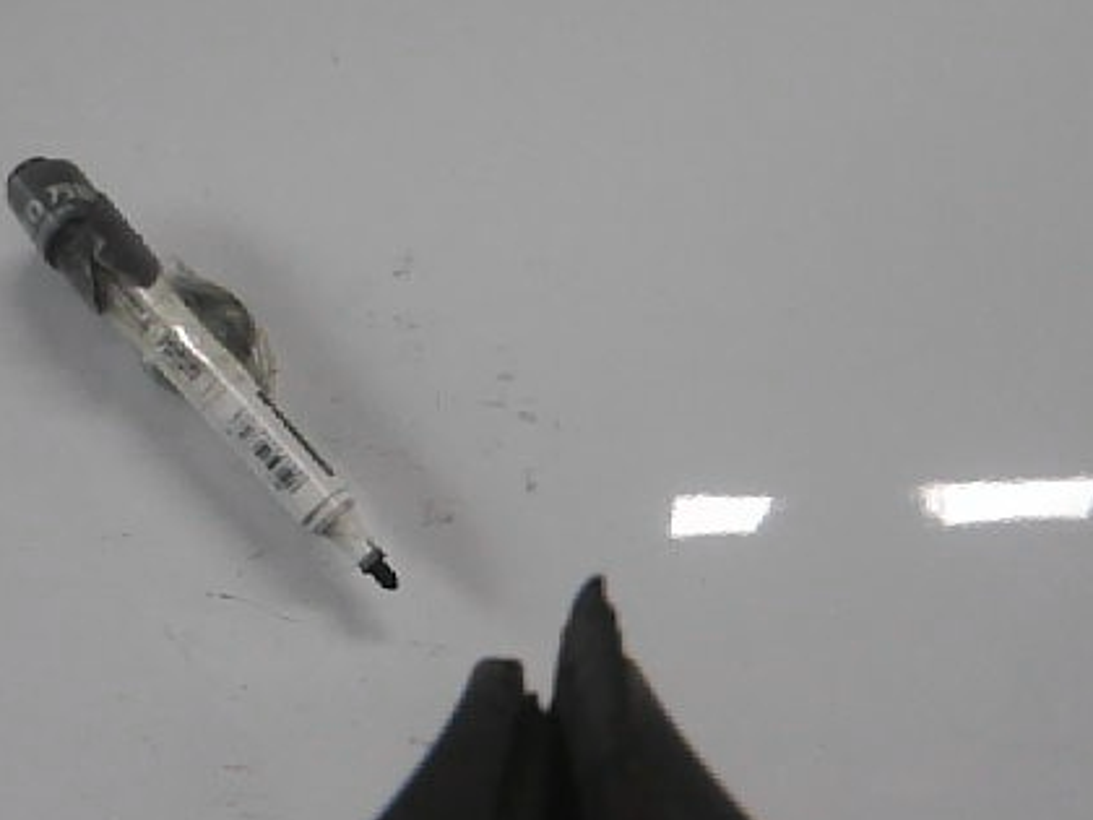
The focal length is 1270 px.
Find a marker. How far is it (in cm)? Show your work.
Pixel: (191, 331)
Edges: (27, 161), (355, 502)
Apparent size = √((355 - 27)² + (502 - 161)²) = 473 px
Real size ≈ 11.5 cm
Distance from the camera = focal length × real size / apparent size = 1270 × 11.5 / 473 = 30.9 cm
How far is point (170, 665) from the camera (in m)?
0.329
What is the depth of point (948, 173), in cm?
33.9
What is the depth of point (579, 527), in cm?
33.1
